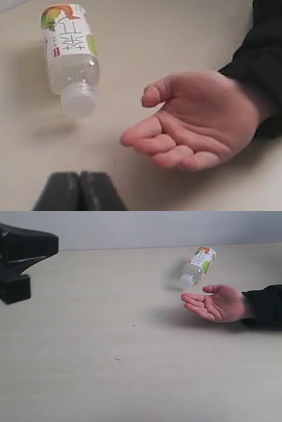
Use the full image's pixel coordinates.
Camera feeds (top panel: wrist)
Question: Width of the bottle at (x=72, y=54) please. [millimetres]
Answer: 58 millimetres, roughly.

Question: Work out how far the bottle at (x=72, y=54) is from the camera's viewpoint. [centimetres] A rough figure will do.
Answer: It's about 59 centimetres away.

